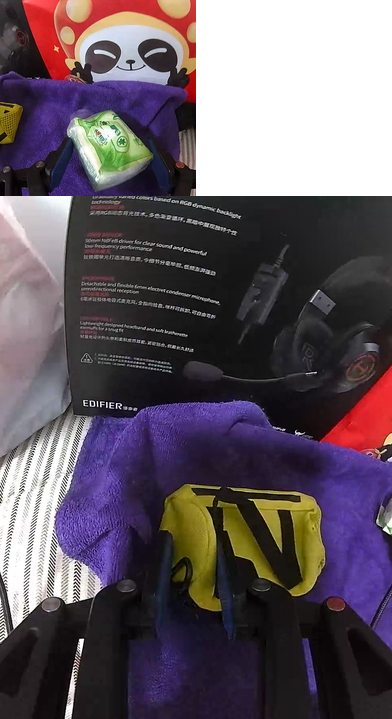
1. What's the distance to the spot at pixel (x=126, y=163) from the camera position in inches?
3 inches.
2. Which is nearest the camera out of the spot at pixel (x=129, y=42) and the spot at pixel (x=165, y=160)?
The spot at pixel (x=165, y=160).
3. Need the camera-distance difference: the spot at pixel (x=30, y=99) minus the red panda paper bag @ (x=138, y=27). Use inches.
3 inches.
